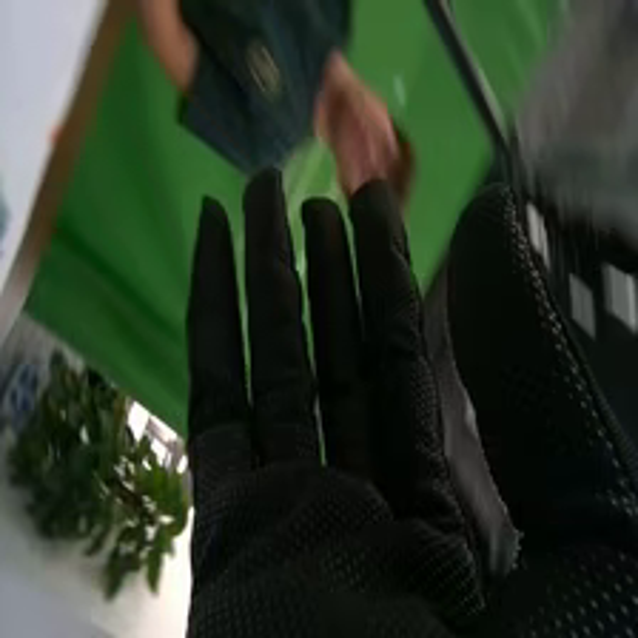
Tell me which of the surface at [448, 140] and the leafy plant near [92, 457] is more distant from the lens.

the leafy plant near [92, 457]

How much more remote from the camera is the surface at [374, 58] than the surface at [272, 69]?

approx. 0.59 m

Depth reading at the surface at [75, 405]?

approx. 2.41 m

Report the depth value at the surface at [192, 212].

approx. 1.27 m

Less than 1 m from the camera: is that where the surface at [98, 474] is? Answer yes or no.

no

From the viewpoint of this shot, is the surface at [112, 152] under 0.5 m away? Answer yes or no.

no

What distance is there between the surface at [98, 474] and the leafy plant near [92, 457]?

approx. 0.09 m

